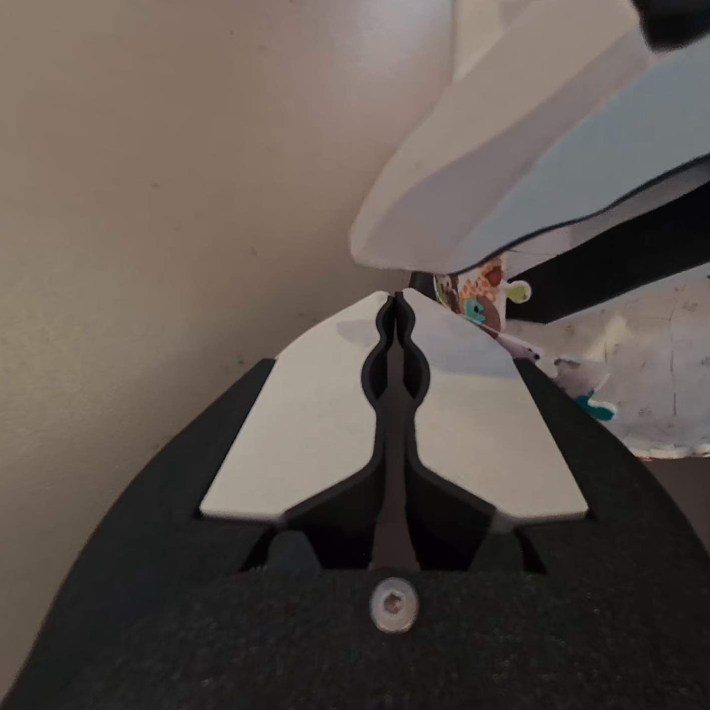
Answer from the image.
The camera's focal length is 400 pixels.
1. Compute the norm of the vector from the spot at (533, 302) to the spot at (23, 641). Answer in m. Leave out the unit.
0.145
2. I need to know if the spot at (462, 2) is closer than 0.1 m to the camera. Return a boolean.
True
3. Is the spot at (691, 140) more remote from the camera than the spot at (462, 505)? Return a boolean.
False
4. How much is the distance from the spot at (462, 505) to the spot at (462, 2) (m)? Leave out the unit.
0.078
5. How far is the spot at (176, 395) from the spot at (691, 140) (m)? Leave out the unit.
0.134
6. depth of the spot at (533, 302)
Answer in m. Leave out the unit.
0.100
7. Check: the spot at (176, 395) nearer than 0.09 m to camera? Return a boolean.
False
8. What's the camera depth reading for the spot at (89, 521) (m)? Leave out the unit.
0.117
